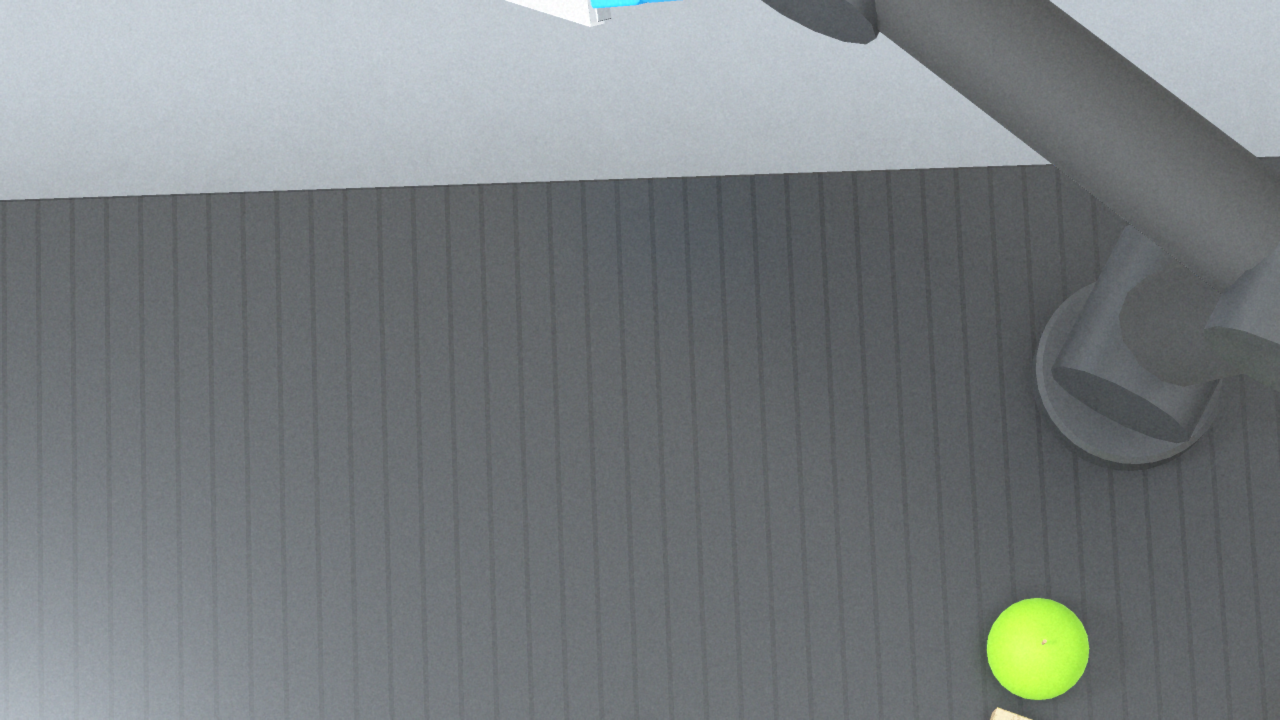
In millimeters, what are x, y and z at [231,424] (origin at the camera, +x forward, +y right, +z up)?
(2591, -275, -43)

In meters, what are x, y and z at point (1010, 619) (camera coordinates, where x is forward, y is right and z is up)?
(2.518, 0.243, -0.170)

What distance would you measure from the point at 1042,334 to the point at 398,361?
434 mm

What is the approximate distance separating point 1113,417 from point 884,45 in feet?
3.64

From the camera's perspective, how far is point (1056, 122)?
2.20 m

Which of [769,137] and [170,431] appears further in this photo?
[769,137]

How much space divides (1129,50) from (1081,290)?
3.294 ft

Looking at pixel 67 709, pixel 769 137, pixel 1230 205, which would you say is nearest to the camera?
pixel 1230 205

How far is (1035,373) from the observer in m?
2.58

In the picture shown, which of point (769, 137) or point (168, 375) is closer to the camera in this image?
point (168, 375)

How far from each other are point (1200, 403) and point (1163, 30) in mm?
1178

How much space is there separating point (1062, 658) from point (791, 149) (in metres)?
1.10

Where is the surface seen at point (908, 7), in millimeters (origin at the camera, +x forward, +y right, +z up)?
(2231, 156, 205)

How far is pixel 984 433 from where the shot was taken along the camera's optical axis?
2.60m

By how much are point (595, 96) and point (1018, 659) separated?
3.774 ft

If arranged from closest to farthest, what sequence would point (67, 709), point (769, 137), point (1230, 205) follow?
1. point (1230, 205)
2. point (67, 709)
3. point (769, 137)

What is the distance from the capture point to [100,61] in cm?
353.4

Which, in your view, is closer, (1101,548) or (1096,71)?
(1096,71)

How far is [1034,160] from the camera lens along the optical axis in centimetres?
352.3

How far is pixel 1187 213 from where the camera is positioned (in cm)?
217.9

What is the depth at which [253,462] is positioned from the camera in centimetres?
258.6

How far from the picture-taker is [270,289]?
8.563 feet

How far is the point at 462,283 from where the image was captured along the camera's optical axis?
8.570 ft
